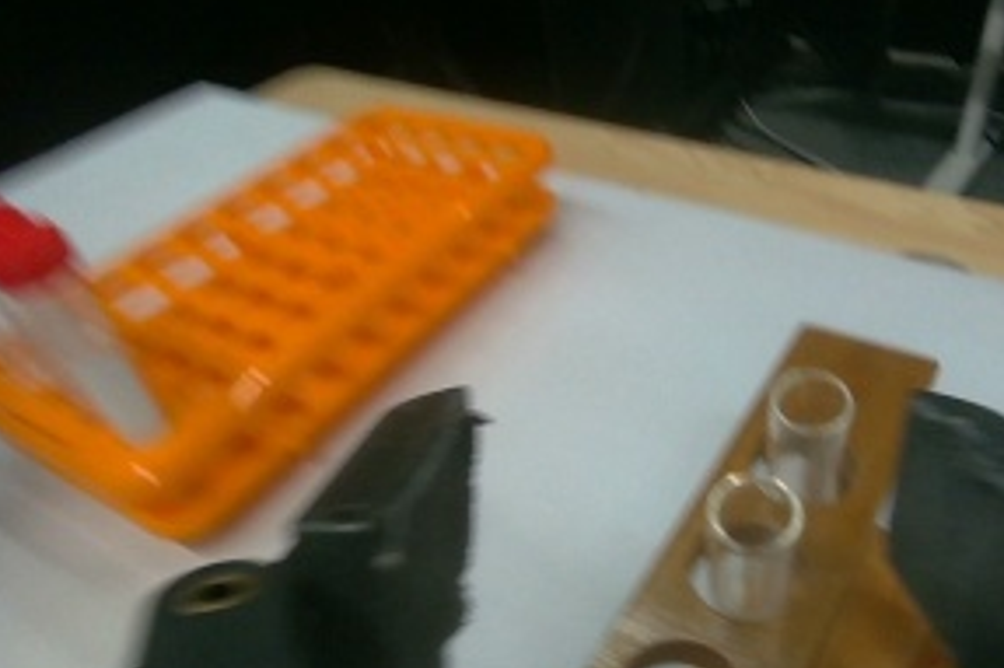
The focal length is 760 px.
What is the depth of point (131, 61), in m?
1.10
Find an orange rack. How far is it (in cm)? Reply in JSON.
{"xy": [281, 299], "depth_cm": 29.3}
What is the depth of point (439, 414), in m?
0.09
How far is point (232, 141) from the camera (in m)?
0.51
